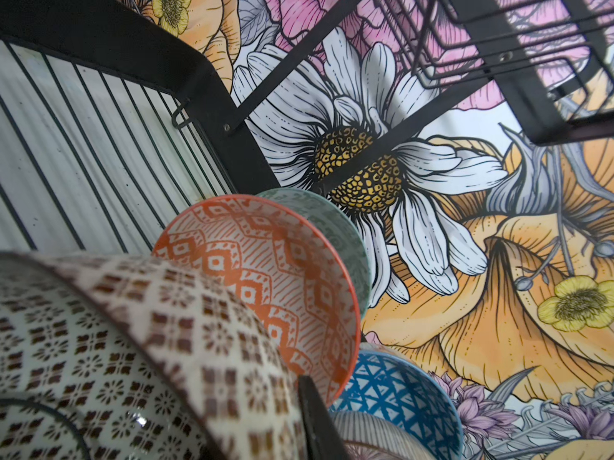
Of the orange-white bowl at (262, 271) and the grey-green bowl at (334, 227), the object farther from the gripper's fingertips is the grey-green bowl.
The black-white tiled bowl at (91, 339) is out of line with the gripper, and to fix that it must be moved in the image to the right.
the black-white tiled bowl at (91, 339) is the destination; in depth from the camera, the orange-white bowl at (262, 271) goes closer
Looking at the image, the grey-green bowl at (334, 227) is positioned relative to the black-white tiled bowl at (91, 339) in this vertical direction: up.
